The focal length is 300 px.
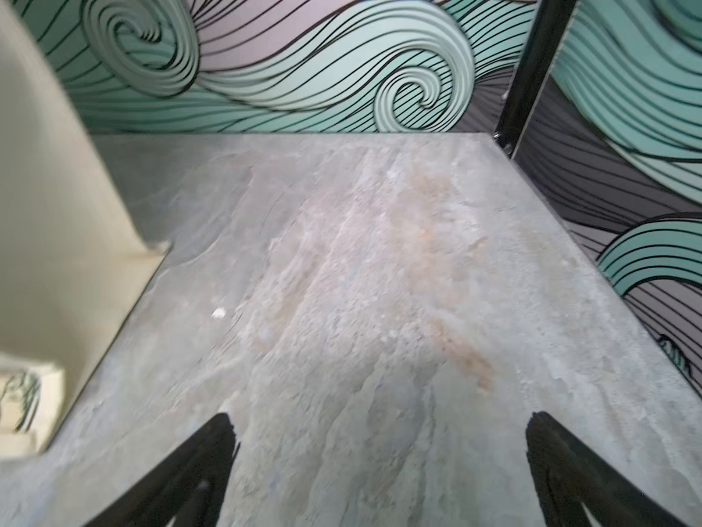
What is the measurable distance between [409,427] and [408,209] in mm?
189

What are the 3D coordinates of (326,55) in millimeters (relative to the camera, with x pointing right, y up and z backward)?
(-30, 250, -382)

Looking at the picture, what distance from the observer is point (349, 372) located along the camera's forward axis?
0.19 meters

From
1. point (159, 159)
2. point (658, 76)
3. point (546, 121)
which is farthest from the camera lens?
point (546, 121)

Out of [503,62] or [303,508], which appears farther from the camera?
[503,62]

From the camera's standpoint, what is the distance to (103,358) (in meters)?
0.19

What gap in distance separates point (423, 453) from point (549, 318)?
0.461ft

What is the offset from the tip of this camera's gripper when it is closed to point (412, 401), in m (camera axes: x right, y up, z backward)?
(0.030, -0.029, -0.084)

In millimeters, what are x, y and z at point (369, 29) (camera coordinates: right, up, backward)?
(24, 272, -365)

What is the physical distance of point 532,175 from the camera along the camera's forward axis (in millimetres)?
422

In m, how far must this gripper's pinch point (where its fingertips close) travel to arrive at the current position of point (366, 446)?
0.08

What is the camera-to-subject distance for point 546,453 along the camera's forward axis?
8.1cm

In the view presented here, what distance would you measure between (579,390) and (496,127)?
0.40 m

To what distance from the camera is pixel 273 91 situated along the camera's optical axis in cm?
40.5

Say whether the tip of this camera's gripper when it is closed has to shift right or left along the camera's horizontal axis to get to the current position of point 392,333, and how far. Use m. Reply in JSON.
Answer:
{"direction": "right", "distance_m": 0.022}

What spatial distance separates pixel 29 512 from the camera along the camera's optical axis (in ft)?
0.48

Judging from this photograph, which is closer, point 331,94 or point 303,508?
point 303,508

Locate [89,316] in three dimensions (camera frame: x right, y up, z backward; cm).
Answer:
(-16.4, -3.1, -20.1)

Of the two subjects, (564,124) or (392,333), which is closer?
(392,333)

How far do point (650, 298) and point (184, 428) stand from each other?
1.321ft

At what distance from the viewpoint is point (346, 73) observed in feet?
1.30

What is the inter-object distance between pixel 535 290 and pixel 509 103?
0.32 metres

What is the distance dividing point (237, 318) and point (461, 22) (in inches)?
16.42

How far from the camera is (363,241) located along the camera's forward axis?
0.27 m

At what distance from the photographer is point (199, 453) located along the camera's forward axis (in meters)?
0.08

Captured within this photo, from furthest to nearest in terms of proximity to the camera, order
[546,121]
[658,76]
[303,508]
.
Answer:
1. [546,121]
2. [658,76]
3. [303,508]

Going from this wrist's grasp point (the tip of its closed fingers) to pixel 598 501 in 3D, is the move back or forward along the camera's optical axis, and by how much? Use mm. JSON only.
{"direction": "back", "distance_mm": 34}
